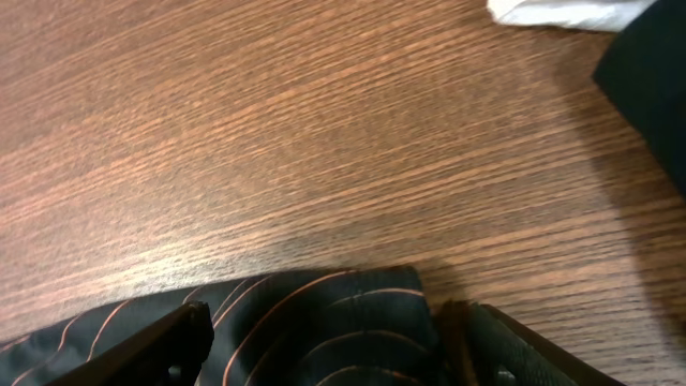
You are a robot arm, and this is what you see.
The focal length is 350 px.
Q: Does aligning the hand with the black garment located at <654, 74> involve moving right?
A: yes
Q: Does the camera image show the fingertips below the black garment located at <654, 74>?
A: yes
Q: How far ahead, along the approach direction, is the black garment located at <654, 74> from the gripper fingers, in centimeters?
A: 1.9 centimeters
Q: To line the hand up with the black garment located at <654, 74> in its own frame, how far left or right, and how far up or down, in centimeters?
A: right: 7.8 centimeters and up: 6.2 centimeters
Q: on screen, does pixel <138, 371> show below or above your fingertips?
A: below
